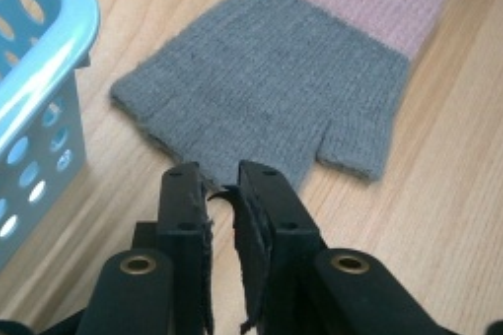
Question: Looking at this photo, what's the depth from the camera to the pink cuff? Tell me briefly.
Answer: Roughly 0.204 m from the viewpoint.

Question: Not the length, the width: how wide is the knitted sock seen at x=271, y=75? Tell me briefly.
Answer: Roughly 0.106 m.

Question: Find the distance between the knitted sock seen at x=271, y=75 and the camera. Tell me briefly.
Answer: 0.189 m.

